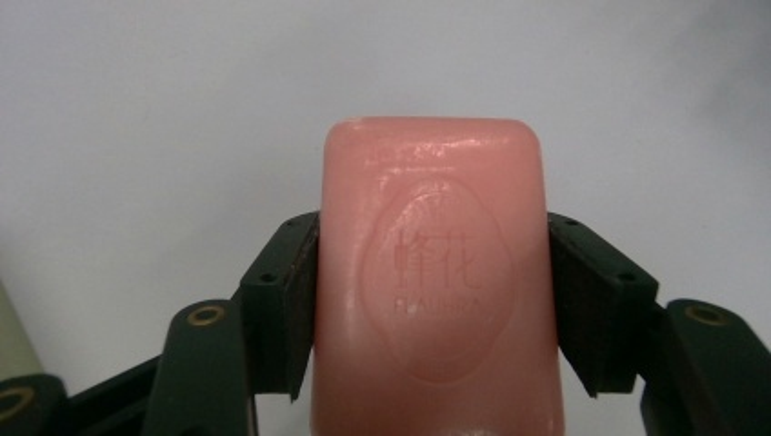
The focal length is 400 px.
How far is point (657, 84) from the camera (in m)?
0.19
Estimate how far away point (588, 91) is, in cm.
18.8
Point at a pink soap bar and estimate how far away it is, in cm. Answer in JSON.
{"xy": [435, 366], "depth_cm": 7.6}
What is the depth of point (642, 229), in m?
0.17
